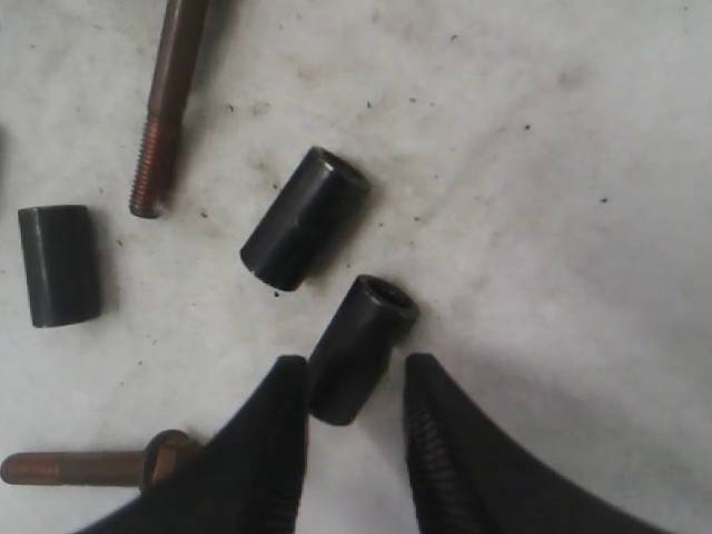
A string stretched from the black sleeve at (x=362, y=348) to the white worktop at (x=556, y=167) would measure 2.4 inches.
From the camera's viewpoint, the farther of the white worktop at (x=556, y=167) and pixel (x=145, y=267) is pixel (x=145, y=267).
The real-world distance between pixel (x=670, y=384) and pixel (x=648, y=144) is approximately 2.1 inches.
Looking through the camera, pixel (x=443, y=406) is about 3.6 inches away.
